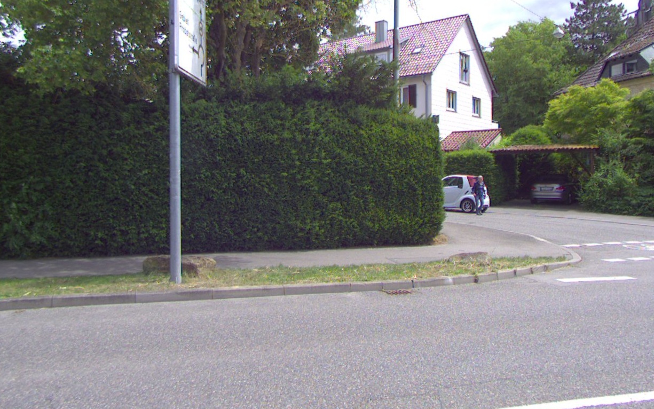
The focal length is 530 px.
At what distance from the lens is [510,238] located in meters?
13.8

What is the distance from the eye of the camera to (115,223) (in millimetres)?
10500

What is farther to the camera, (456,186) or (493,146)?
(493,146)

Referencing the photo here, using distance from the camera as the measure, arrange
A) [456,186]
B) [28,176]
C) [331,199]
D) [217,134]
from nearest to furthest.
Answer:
[28,176] → [217,134] → [331,199] → [456,186]

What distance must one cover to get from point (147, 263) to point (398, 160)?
6447 millimetres

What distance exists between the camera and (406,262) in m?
9.73

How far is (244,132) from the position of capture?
11.3m

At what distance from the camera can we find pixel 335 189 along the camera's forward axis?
12.2 meters

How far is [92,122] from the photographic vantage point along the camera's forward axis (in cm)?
1032

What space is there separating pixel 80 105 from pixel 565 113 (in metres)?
26.1

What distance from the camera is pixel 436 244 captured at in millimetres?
12406

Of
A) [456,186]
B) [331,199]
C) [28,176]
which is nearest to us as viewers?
[28,176]

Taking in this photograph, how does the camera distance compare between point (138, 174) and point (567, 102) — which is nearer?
point (138, 174)

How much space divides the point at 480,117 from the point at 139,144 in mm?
31953

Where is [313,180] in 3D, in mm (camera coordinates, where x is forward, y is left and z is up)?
(11833, 317, 525)

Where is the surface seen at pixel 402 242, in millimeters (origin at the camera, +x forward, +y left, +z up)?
(12556, -1746, -835)

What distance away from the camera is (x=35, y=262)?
943 centimetres

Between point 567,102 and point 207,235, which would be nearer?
point 207,235

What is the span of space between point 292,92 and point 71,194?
534 centimetres

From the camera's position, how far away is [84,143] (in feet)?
33.7

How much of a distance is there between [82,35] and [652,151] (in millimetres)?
25450

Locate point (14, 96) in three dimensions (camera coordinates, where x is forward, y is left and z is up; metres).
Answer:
(9.83, 6.15, 2.03)

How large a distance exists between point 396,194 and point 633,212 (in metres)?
13.7
